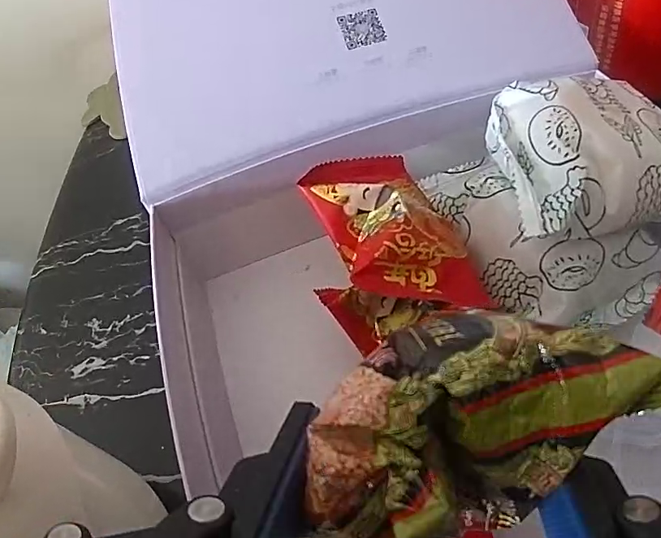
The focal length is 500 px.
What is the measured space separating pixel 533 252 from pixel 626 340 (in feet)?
0.20

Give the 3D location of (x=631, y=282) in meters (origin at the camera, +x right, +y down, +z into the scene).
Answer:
(0.118, 0.005, 0.171)

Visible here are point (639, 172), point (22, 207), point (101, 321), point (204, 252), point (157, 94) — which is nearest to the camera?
point (639, 172)

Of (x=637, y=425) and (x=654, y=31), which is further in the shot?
(x=654, y=31)

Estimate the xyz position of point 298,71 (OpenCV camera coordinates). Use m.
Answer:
(-0.016, -0.084, 0.204)

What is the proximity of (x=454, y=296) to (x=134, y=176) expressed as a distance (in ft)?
0.79

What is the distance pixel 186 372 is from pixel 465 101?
0.16m

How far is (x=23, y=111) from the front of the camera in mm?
481

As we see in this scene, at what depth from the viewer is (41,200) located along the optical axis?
0.58m

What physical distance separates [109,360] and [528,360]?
213mm

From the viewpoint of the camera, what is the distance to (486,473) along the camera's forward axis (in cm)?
8.0

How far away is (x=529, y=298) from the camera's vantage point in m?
0.17

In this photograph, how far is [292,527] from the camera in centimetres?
8.2

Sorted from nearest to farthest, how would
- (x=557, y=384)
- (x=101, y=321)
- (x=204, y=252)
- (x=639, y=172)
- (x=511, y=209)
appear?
1. (x=557, y=384)
2. (x=639, y=172)
3. (x=511, y=209)
4. (x=204, y=252)
5. (x=101, y=321)

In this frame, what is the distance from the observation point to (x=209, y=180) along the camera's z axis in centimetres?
19.8

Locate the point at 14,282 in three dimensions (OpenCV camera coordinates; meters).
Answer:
(-0.522, 0.018, 0.695)

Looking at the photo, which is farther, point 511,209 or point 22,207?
point 22,207

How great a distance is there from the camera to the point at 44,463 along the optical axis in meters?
0.10

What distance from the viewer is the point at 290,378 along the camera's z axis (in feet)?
0.67

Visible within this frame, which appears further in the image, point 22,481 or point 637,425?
point 637,425

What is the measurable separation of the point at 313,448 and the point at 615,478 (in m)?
0.06

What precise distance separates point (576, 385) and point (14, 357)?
0.942 ft

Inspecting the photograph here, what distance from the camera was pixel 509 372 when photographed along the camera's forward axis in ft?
0.26
